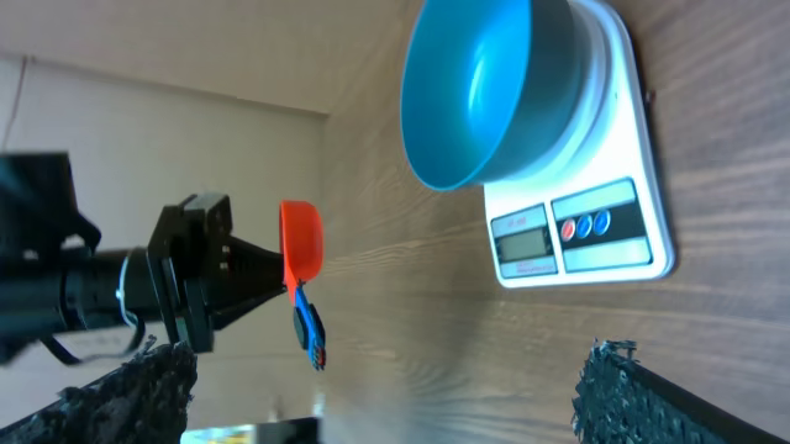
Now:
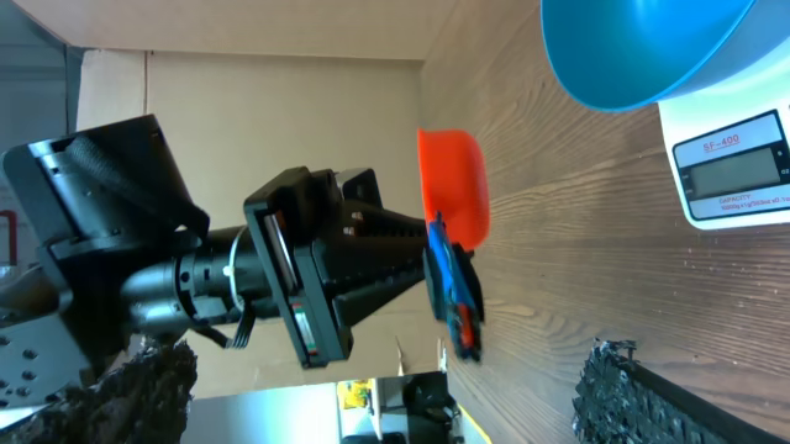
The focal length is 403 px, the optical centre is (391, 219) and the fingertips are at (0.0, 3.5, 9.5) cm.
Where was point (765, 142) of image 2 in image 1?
[539, 225]
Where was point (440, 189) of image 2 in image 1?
[294, 248]
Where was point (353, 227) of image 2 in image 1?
[226, 261]
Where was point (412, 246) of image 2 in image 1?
[268, 278]
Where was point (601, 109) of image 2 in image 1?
[432, 186]
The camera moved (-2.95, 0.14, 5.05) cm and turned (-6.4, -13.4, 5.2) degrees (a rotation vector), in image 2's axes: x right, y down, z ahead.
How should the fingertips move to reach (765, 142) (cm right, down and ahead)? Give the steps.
Match in image 1: (539, 225)
Lens distortion: small
Corrected for the turn = (539, 225) rotated by (6.4, 13.4, -5.2) degrees = (658, 158)
Shift in x = 658 − 765 = -107 px
Pixels from centre = 658 − 391 = 267 px
Depth = (focal length × move right − pixels from centre × move ahead) / shift = (403 × (-2.95) − 267 × 5.05) / (-107) = (-1188.85 − 1348.35) / (-107) = -2537.2 / (-107) = 23.7 cm
Right of the camera ≈ 22.3 cm
Down from the camera ≈ -4.6 cm
Offset = (right, down, depth) − fingertips = (22.3, -4.6, 23.7) − (0.0, 3.5, 9.5) = (22.3, -8.1, 14.2) cm
Between the fingers? no
